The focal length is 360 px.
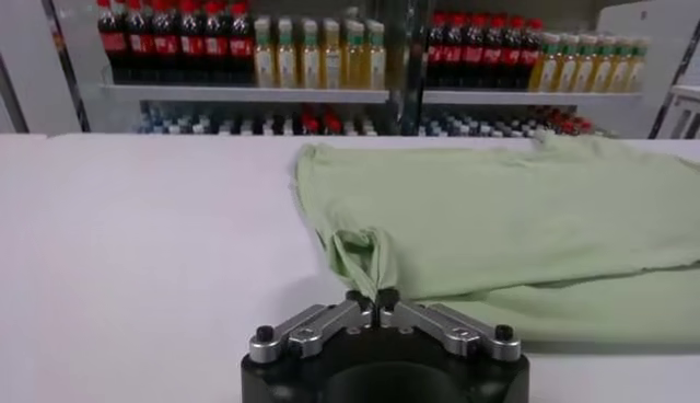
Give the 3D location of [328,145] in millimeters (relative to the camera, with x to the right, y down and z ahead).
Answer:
(-28, -81, 472)

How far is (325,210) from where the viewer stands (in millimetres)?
341

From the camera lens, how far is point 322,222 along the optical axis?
0.319 m

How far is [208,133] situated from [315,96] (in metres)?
0.384

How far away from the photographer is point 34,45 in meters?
1.507

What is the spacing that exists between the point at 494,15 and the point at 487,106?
0.355 metres

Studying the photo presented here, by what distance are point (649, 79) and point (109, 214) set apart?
172.6 cm

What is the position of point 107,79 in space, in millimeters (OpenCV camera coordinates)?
(-736, -388, 1086)

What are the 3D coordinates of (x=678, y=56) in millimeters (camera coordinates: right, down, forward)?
(1127, -516, 1230)

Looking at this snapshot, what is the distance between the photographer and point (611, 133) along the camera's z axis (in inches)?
55.77

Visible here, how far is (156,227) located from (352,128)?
1071mm

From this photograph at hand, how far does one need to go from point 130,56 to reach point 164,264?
105.7 centimetres

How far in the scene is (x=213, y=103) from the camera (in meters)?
1.367

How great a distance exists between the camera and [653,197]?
0.389 meters

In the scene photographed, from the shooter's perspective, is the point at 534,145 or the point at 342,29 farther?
the point at 342,29

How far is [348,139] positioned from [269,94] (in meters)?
0.699

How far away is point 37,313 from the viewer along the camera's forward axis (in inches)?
8.71

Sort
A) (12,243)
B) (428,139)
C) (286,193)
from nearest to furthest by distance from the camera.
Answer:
(12,243), (286,193), (428,139)

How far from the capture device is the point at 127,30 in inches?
40.38

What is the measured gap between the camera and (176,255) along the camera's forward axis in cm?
27.7

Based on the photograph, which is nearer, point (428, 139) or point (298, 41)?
point (428, 139)

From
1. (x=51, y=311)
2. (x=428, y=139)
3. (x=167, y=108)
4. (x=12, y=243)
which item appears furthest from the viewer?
(x=167, y=108)

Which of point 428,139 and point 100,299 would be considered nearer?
point 100,299
